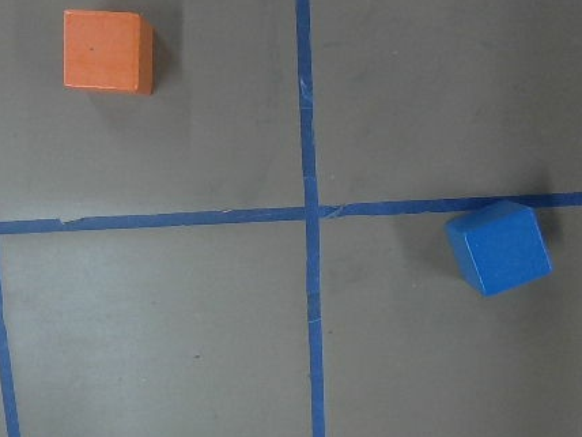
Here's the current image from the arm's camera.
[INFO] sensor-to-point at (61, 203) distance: 0.469 meters.
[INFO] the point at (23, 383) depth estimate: 0.485 meters.
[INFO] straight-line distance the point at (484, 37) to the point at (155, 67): 0.236 meters.
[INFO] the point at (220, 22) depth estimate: 0.458 meters.
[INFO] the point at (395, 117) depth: 0.470 meters.
